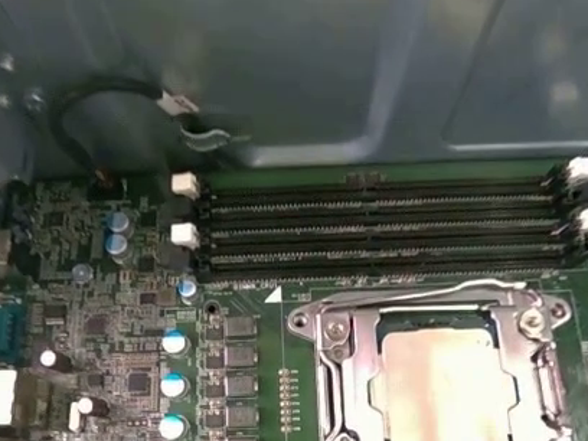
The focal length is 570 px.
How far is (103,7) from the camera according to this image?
15.4cm

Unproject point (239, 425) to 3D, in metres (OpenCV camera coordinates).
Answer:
(-0.018, 0.069, 0.187)

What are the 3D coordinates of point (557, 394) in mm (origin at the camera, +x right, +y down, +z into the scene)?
(89, 59, 192)

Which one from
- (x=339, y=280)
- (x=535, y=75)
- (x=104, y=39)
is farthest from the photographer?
(x=339, y=280)

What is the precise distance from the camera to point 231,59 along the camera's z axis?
177mm

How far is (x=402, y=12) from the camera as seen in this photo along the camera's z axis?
6.33 inches

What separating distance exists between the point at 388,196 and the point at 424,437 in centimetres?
9.0

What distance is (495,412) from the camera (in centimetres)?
18.7

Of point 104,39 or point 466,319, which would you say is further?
point 466,319

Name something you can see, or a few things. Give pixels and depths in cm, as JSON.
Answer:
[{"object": "socket", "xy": [446, 394], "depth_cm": 18.9}, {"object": "green board", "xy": [110, 384], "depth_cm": 19.7}]

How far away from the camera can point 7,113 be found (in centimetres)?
17.3

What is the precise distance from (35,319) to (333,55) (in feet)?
0.463

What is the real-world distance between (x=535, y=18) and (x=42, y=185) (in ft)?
0.607

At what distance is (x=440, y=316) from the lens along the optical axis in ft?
0.669

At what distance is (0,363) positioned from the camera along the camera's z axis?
0.196 metres

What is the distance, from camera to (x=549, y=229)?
218mm

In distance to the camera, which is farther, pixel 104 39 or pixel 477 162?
pixel 477 162

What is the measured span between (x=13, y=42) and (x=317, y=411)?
148 millimetres
